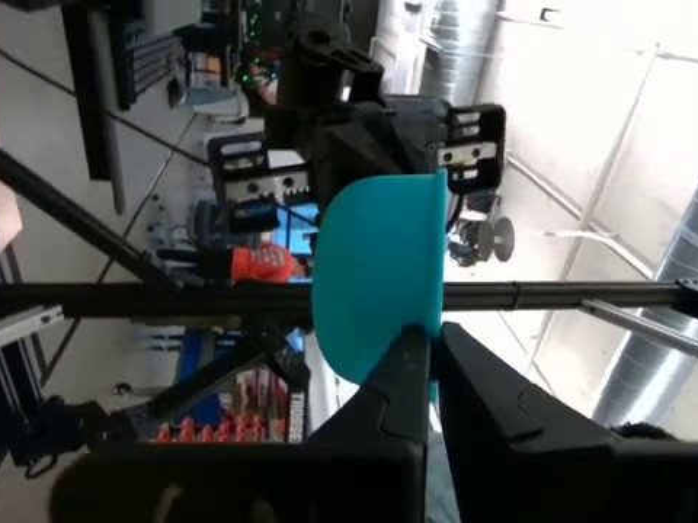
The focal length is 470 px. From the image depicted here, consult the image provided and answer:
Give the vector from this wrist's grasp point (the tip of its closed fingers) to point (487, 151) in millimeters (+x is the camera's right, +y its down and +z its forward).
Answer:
(71, -90, 188)

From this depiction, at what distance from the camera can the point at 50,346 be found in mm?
2681

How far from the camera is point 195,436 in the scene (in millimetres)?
3537

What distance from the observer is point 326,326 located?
112 mm

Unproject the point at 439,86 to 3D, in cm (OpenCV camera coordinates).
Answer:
(80.3, -154.1, 410.0)

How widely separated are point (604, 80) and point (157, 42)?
8.624 ft

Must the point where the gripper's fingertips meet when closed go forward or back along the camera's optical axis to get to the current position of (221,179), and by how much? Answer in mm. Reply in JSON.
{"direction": "forward", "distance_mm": 154}

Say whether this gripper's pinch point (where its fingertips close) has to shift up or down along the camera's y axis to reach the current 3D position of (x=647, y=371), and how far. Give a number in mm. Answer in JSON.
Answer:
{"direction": "down", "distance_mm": 440}

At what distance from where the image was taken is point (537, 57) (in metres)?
3.326

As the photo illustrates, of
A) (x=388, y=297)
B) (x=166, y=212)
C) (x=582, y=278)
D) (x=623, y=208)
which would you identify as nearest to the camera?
(x=388, y=297)

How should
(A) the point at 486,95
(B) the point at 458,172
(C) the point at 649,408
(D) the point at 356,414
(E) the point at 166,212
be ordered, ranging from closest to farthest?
(D) the point at 356,414, (B) the point at 458,172, (C) the point at 649,408, (A) the point at 486,95, (E) the point at 166,212

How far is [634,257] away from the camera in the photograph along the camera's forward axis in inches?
96.90

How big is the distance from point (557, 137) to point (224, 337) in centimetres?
310.2

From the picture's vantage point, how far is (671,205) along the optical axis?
224.9cm

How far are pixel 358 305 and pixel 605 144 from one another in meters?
3.072

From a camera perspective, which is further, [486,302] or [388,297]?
[486,302]

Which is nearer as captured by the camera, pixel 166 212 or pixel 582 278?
pixel 582 278

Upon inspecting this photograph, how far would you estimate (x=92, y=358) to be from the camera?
124.84 inches

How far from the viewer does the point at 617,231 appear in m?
2.599

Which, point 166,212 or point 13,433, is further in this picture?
point 166,212

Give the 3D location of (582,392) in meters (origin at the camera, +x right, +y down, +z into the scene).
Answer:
(1.473, 0.831, 2.854)

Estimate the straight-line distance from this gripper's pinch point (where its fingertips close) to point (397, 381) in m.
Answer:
0.037

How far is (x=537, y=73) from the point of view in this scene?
3329 millimetres

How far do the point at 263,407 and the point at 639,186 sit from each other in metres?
2.933

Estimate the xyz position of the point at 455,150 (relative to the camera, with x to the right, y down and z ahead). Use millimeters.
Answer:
(67, -69, 290)

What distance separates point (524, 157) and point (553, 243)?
760 millimetres

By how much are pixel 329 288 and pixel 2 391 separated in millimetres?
677
